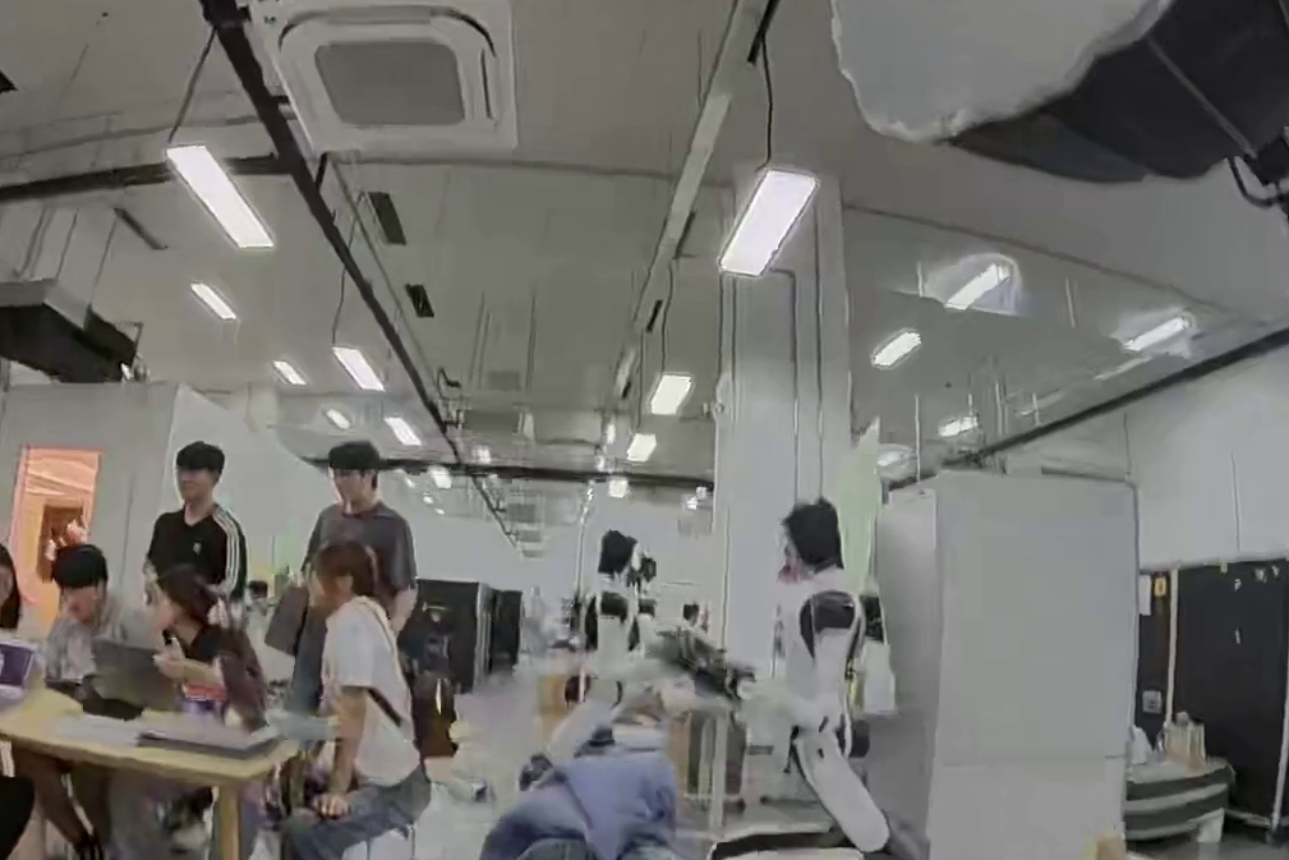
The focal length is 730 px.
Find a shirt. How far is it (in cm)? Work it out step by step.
Position in the image: (363, 654)
Endpoints: (346, 605), (388, 786)
Size in pixels = √((388 − 346)² + (786 − 605)²) = 186 px
True size ≈ 55.1 cm
Depth = focal length × true size / size in pixels = 730 × 55.1 / 186 = 216.3 cm
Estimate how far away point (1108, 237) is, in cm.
576.0
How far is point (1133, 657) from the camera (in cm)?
259.7
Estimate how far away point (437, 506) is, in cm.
828.8
